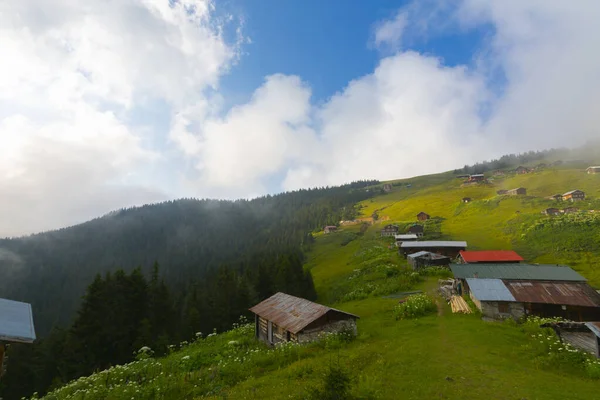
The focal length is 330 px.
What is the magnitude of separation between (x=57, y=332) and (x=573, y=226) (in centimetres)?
10714

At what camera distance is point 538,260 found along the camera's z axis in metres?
62.9

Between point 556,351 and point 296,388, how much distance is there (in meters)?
18.0

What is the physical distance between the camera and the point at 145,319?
4606cm

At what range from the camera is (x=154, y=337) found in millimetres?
48062

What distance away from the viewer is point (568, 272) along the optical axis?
3981 centimetres

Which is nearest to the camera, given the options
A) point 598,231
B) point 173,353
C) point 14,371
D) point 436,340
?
point 436,340

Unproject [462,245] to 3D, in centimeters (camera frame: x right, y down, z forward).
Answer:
(3833, 1073, 7694)

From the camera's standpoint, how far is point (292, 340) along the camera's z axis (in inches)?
1086

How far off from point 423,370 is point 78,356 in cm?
4360

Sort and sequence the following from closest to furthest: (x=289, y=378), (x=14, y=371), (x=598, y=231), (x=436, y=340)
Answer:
(x=289, y=378) → (x=436, y=340) → (x=14, y=371) → (x=598, y=231)

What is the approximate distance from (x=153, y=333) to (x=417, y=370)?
42.3 metres

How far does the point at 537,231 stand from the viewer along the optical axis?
78062 mm

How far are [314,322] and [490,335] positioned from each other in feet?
46.0

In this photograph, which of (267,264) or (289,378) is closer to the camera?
(289,378)

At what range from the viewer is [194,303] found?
57688 mm

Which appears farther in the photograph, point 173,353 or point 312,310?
point 173,353

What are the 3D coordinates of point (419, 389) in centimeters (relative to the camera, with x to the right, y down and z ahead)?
(608, 964, 1659)

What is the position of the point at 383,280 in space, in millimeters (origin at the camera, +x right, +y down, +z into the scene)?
(15423, 14869, 60250)

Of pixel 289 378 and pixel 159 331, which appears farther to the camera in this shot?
pixel 159 331

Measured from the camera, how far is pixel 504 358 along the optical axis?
69.6ft

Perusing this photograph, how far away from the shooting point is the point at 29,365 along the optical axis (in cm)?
5059

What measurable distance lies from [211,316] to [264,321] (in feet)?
78.3
